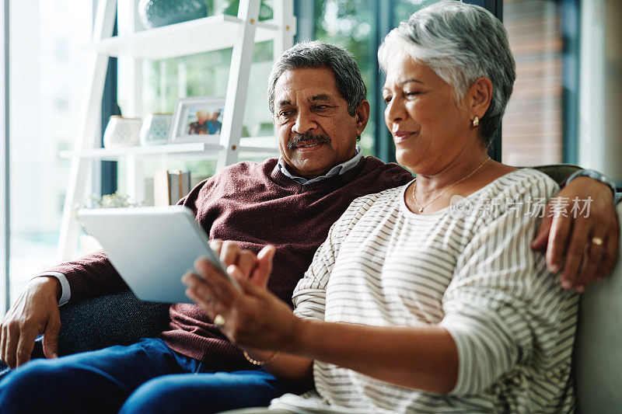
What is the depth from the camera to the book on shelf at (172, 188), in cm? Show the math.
Edge pixels: (153, 187), (190, 187)
Physical span across the line of sight ≈ 14.7 cm
Span in pixels = 190 - 153 = 37 px
Focal length ≈ 600 px
Distance = focal length × physical span / span in pixels = 600 × 14.7 / 37 = 238.4 cm
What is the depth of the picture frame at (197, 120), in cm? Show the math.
Edge pixels: (173, 119), (222, 119)
Physical span across the line of sight ≈ 19.3 cm
Span in pixels = 222 - 173 = 49 px
Distance = focal length × physical span / span in pixels = 600 × 19.3 / 49 = 236.3 cm
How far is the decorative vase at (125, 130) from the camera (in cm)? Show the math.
Edge pixels: (104, 132), (140, 132)
Physical span across the line of sight ≈ 15.2 cm
Span in pixels = 140 - 104 = 36 px
Distance = focal length × physical span / span in pixels = 600 × 15.2 / 36 = 253.3 cm
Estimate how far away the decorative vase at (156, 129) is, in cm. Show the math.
Edge pixels: (140, 129), (171, 129)
Physical span across the line of sight ≈ 12.4 cm
Span in pixels = 171 - 140 = 31 px
Distance = focal length × physical span / span in pixels = 600 × 12.4 / 31 = 240.0 cm
